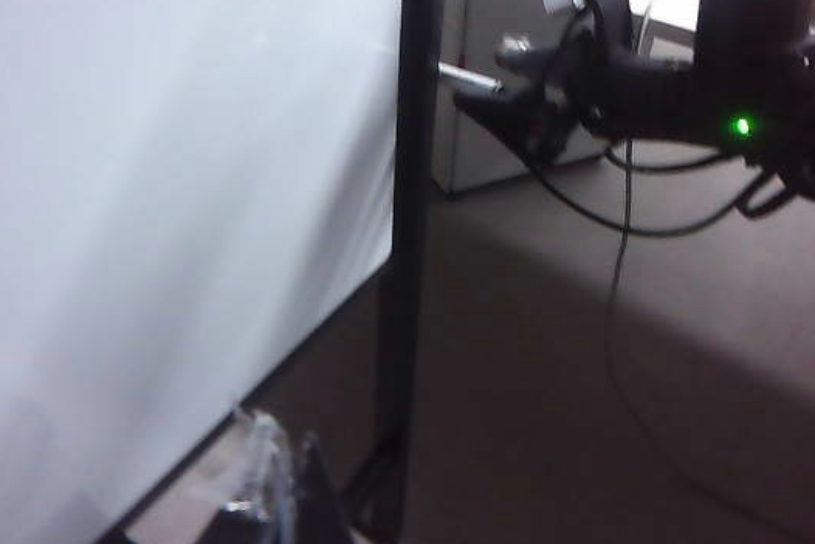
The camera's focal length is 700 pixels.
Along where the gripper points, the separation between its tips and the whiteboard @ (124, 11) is 25 cm.
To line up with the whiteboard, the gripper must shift left.
